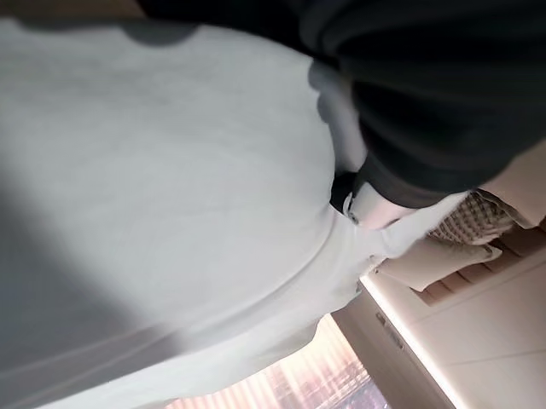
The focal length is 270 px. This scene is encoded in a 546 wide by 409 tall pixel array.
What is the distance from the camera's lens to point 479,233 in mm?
1051

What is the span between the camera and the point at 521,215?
949 millimetres

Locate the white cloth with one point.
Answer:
[171,214]

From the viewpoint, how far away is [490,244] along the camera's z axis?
113.0 cm
